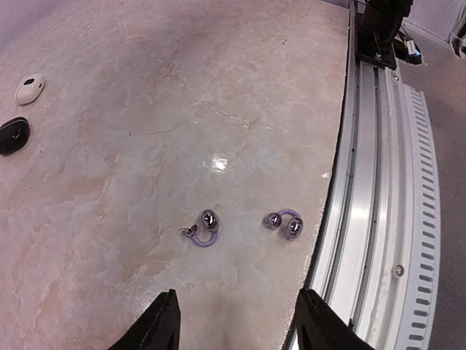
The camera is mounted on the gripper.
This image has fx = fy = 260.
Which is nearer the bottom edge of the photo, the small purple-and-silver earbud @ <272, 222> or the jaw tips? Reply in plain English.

The jaw tips are closer to the bottom edge than the small purple-and-silver earbud @ <272, 222>.

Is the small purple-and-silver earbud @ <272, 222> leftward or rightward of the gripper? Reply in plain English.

I'd say right.

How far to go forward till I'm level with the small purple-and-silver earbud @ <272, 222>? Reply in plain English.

Approx. 3.8 inches.

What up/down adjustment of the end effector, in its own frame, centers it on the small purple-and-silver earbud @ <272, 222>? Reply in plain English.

Go 1.2 inches down.

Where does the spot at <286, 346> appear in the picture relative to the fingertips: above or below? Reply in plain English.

In the picture, the spot at <286, 346> is below the fingertips.

